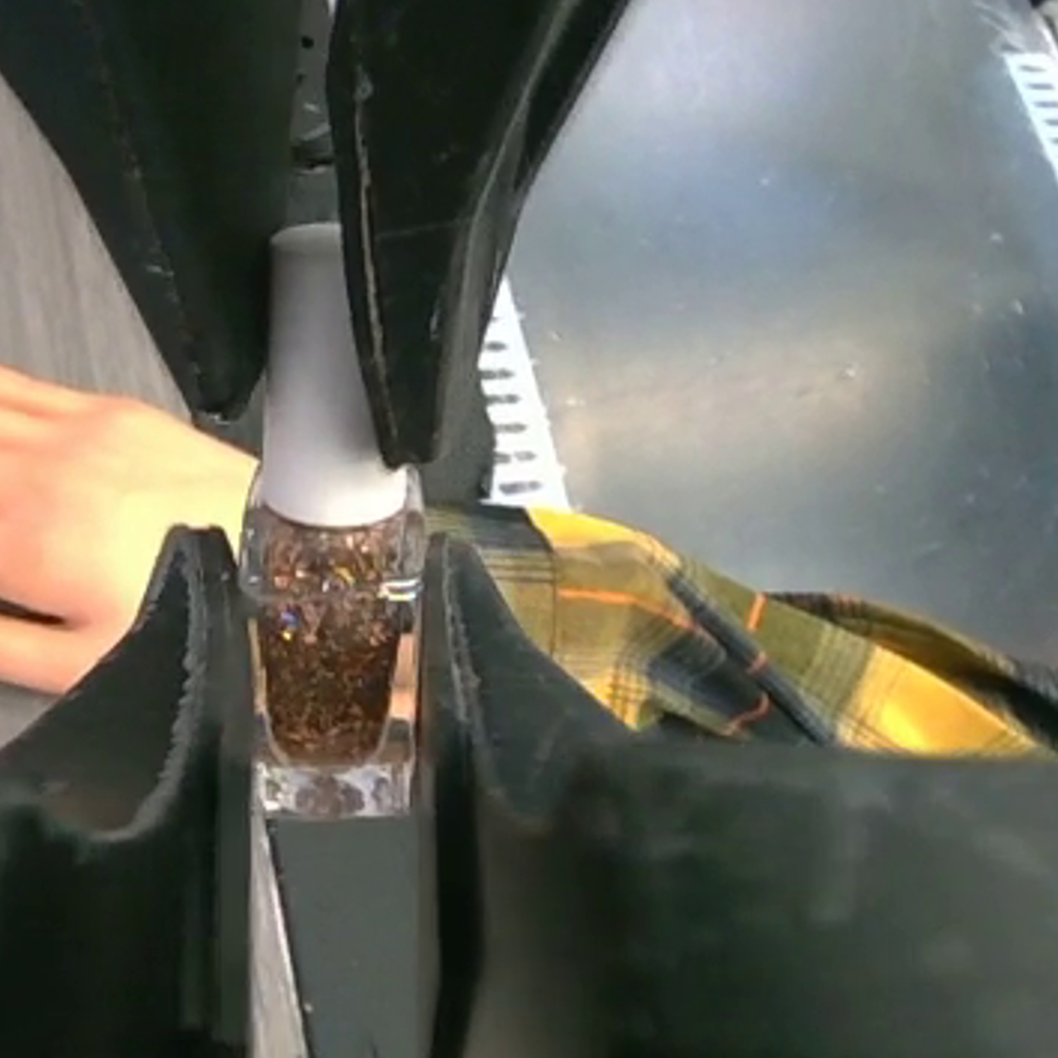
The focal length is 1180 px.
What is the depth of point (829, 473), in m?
0.46
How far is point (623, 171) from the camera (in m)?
0.49
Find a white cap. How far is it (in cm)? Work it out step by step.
Location: (324, 473)
Edge pixels: (333, 225), (333, 524)
Size in the image = 524 - 225 = 299 px
Actual size ≈ 3.0 cm
Depth = focal length × actual size / size in the image = 1180 × 3.0 / 299 = 11.8 cm
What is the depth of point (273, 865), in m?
0.34
